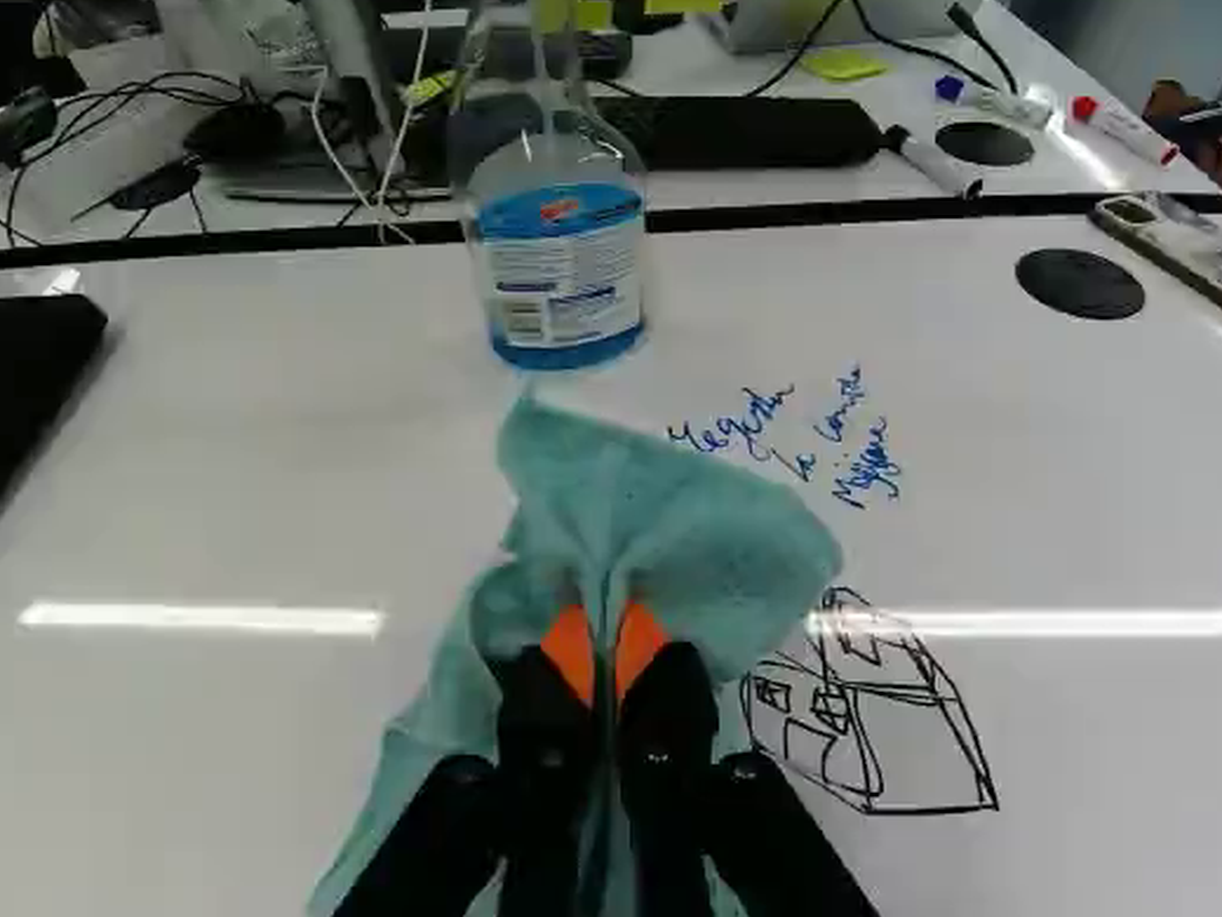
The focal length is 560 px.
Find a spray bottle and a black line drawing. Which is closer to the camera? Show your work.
Spray bottle: at (558, 276), depth ≈ 33.7 cm
Black line drawing: at (896, 748), depth ≈ 25.0 cm
Comparison: 25.0 < 33.7
Answer: black line drawing
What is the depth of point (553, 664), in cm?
14.4
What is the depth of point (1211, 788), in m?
0.233
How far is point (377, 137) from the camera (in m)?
0.501
